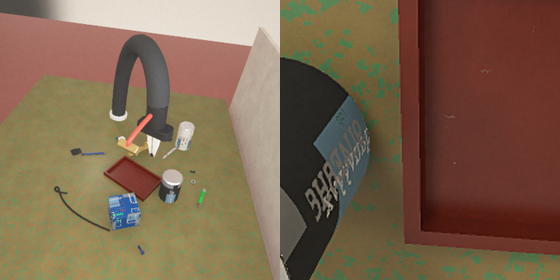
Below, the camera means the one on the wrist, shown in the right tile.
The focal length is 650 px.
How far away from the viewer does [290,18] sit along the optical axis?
0.278 meters

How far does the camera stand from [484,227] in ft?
0.966

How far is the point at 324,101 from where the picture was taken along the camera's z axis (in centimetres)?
26.4

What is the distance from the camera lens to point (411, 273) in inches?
12.78
